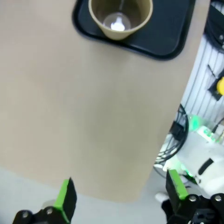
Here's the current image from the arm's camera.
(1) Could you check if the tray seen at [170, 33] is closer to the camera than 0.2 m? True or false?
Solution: false
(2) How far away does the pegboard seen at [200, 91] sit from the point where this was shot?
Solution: Close to 0.536 m.
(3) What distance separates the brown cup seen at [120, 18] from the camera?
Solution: The depth is 0.345 m.
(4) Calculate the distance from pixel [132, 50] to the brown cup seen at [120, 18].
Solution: approx 0.079 m
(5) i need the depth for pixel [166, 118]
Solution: I'd say 0.413 m.
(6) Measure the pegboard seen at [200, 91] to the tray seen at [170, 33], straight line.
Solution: I get 0.276 m.
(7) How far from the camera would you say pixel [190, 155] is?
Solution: 0.489 m, roughly.
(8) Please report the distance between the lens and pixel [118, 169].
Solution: It's 0.458 m away.
